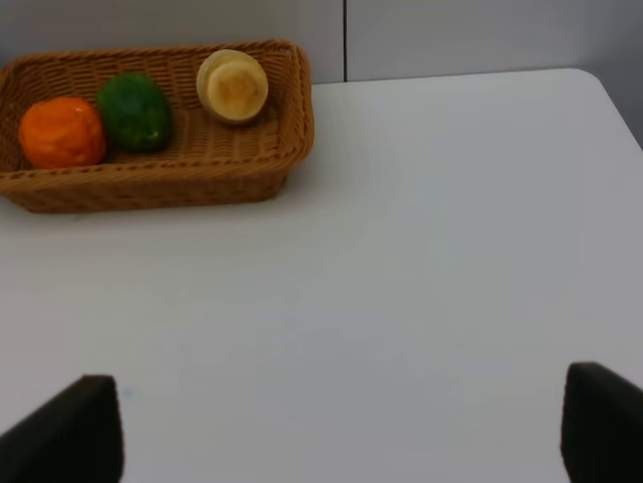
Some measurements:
Is the point at [427, 303] less than 70 cm away from where the picture was taken? Answer yes or no.
=> yes
Quick one: depth of the point at [349, 135]?
=> about 61.9 cm
Please report the distance between the lens and the point at [456, 126].
=> about 62.4 cm
